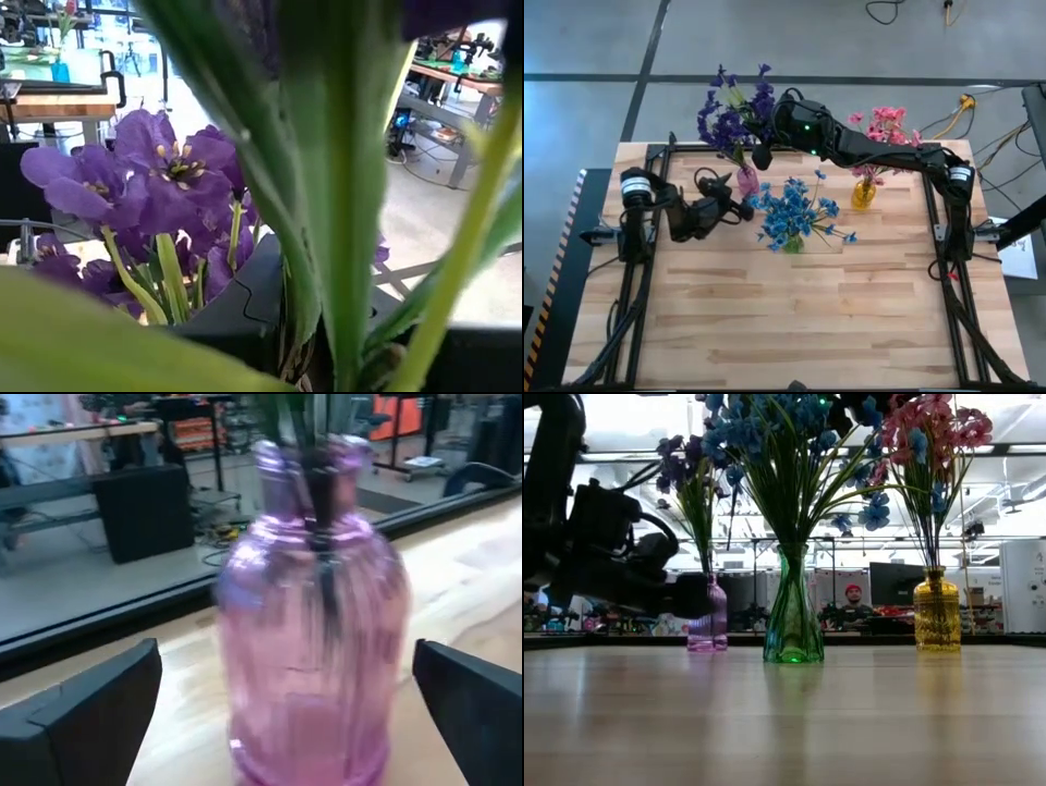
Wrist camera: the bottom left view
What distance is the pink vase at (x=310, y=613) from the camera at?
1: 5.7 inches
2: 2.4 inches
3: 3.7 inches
3: 3.7 inches

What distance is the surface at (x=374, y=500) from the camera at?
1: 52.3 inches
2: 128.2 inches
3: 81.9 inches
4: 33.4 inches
2: 128.2 inches

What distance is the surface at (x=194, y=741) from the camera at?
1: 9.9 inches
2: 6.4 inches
2: 6.4 inches

